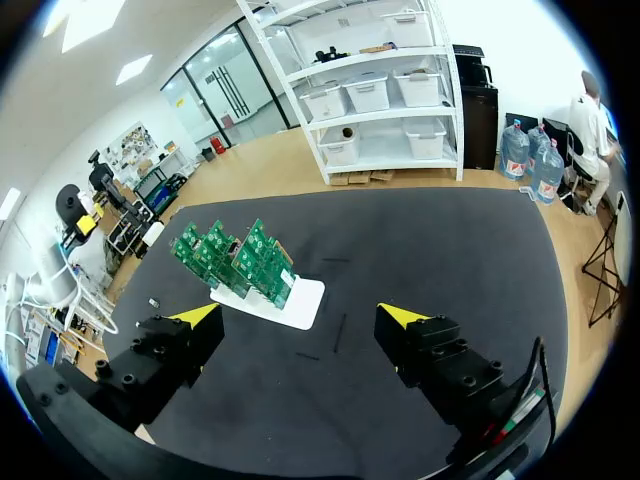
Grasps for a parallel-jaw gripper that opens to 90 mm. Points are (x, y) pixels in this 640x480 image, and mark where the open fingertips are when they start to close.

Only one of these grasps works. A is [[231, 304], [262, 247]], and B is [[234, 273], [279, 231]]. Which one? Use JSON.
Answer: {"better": "B", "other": "finger_hits_object"}

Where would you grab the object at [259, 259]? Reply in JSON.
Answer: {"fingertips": [[241, 284], [270, 228]]}

